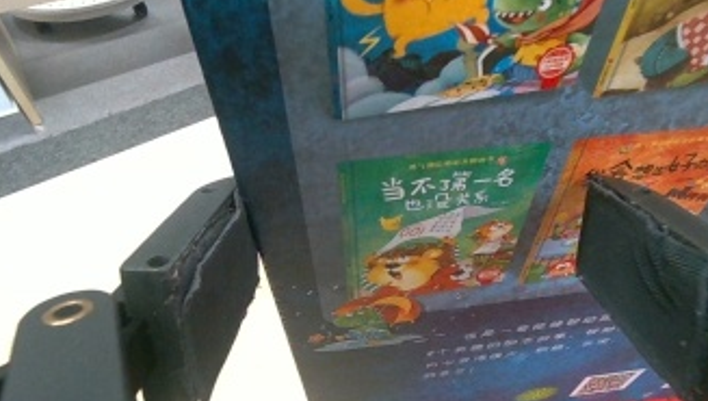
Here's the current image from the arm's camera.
The spot at (x=48, y=124) lies at roughly 135.1 cm from the camera.
Looking at the spot at (x=284, y=22) and the spot at (x=53, y=85), the camera sits closer to the spot at (x=284, y=22).
Between the spot at (x=676, y=178) and the spot at (x=1, y=222), the lens is nearest to the spot at (x=676, y=178).
The camera is separated from the spot at (x=250, y=243) by 9.0 cm.
Going straight from the spot at (x=1, y=178) to the spot at (x=53, y=85) covers 40.9 cm.
The spot at (x=1, y=178) is at a depth of 121.2 cm.
The estimated distance from the spot at (x=1, y=222) to the spot at (x=284, y=22) is 39.7 cm.
